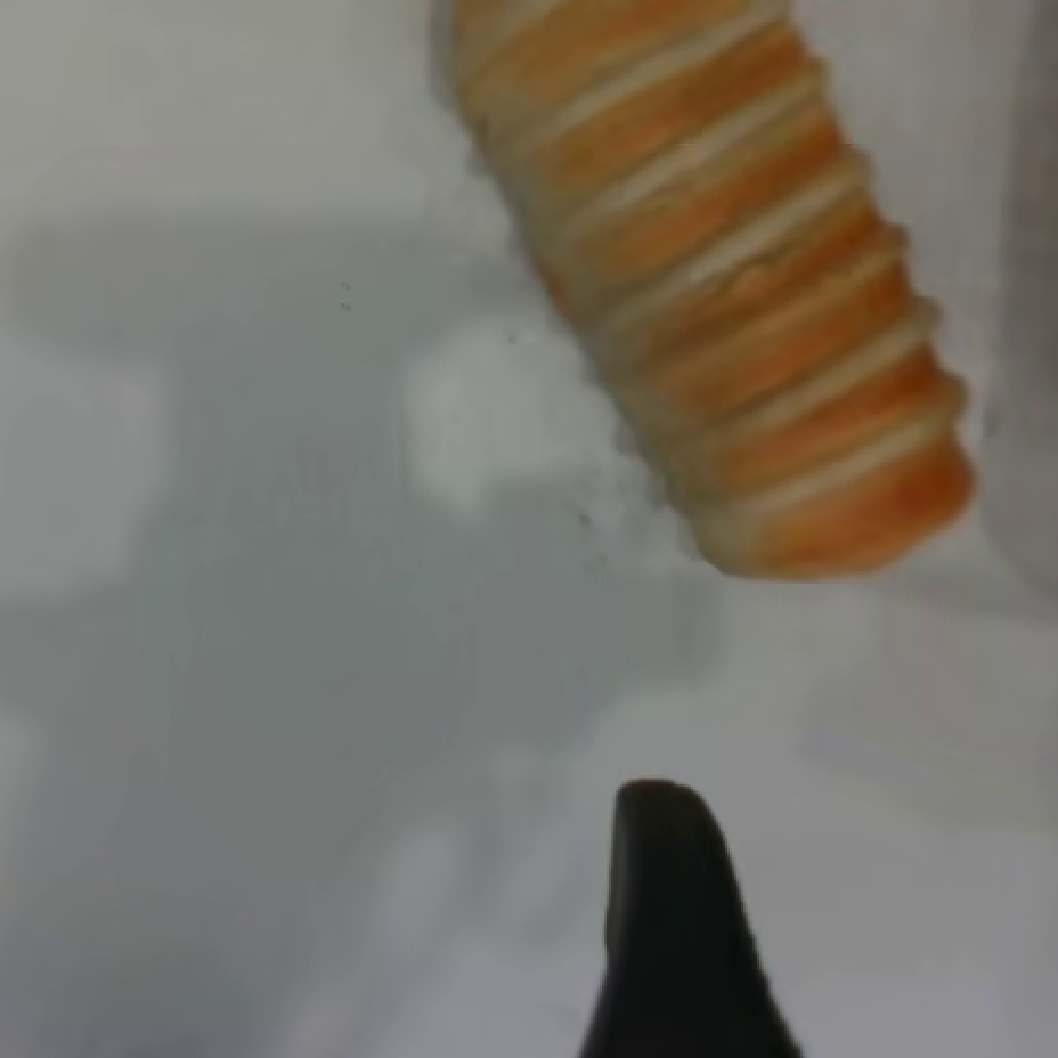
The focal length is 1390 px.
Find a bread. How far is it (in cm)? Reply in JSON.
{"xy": [680, 172], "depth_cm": 25.5}
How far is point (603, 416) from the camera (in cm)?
30.1
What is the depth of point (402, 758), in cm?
30.6
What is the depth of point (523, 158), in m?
0.27
